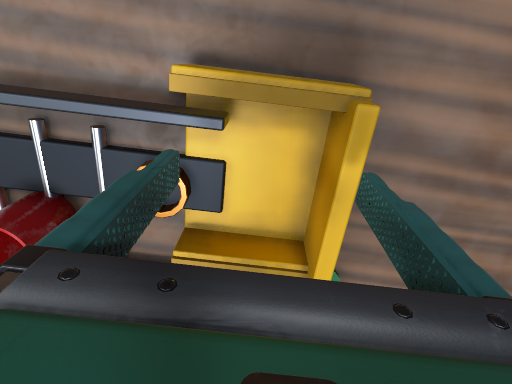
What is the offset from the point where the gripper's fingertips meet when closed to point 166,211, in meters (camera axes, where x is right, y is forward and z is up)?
(-0.116, 0.136, -0.034)

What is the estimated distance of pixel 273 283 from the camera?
0.076 meters

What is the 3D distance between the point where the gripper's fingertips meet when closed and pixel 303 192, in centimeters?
15.7

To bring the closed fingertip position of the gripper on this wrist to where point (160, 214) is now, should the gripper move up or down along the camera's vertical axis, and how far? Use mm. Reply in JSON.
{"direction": "down", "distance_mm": 38}

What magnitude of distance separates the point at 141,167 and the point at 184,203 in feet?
0.203

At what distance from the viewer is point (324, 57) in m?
0.300

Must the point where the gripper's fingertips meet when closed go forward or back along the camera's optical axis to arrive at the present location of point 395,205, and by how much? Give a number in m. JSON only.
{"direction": "back", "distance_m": 0.051}

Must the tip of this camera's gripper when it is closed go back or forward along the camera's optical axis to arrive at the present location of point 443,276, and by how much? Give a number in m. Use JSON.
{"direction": "back", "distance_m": 0.099}

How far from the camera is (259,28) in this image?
291 mm

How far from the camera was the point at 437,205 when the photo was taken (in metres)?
0.366

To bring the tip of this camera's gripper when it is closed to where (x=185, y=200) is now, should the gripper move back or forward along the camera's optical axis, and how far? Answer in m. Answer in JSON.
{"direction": "forward", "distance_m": 0.129}

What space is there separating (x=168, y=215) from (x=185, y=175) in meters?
0.053

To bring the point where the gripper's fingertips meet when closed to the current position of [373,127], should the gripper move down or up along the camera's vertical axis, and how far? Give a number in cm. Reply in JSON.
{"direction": "up", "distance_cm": 4.3}

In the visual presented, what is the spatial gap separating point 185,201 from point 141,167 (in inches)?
2.41

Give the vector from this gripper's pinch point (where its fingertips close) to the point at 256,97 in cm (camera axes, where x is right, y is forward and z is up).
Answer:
(-0.9, 4.9, 7.3)

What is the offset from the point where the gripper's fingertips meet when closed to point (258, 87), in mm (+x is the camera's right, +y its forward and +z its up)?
(-8, 45, 81)

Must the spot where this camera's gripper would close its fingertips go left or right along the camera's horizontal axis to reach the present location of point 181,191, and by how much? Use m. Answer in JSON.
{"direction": "left", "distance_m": 0.095}

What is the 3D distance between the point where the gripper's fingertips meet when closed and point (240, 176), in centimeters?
14.6

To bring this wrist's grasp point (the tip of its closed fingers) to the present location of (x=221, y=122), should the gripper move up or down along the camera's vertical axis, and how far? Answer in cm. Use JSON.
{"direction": "up", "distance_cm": 5.6}

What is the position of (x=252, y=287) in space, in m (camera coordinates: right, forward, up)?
(-0.001, 0.073, -0.024)
